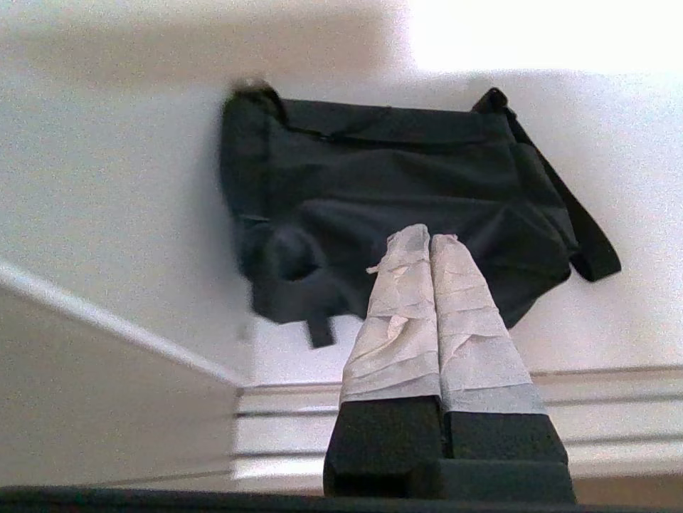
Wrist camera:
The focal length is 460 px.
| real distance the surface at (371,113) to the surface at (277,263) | 22.6 cm |
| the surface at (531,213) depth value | 45.0 cm |
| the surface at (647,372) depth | 46.8 cm |
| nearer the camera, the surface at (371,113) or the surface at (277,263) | The surface at (277,263) |
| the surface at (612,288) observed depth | 50.7 cm |
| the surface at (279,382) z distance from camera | 49.9 cm |
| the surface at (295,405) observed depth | 50.0 cm |
